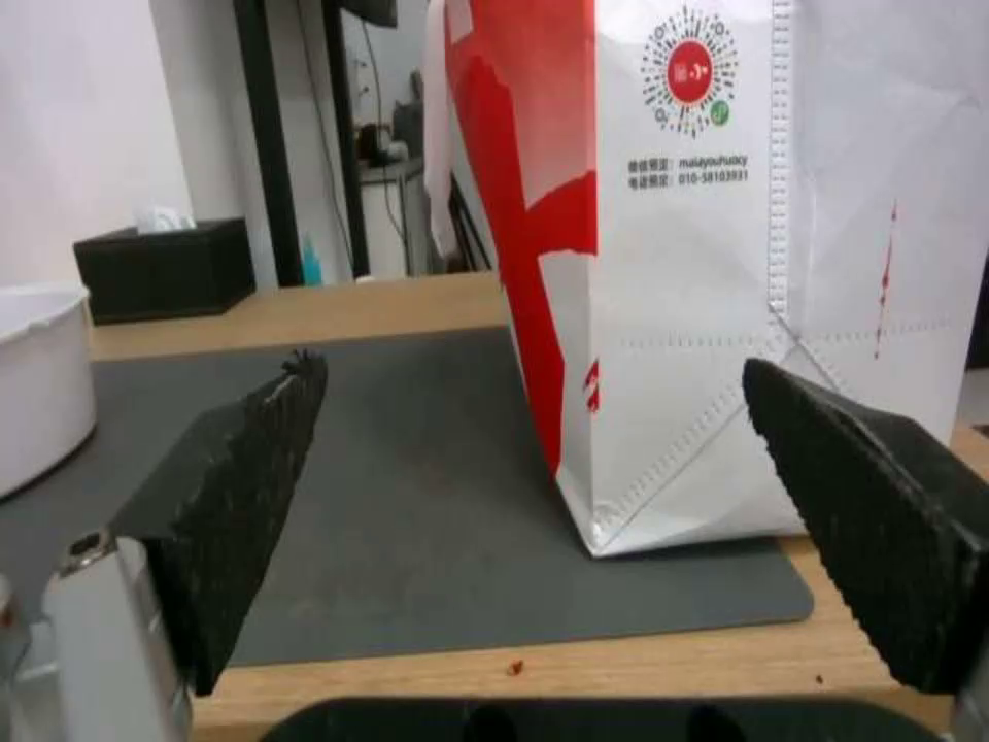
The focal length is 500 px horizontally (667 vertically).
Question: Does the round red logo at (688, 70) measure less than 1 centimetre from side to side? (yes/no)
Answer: No

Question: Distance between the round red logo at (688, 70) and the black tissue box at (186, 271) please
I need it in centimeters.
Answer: Approximately 73.7 centimetres

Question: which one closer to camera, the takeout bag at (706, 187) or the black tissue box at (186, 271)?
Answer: The takeout bag

